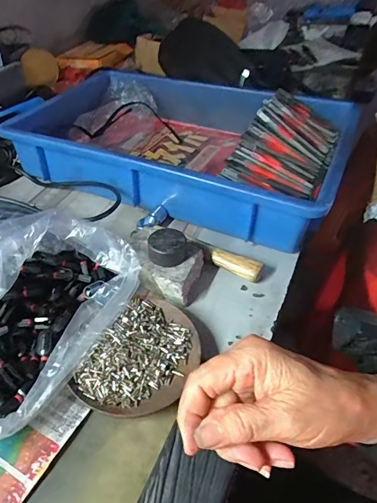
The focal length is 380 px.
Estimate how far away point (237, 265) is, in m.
0.388
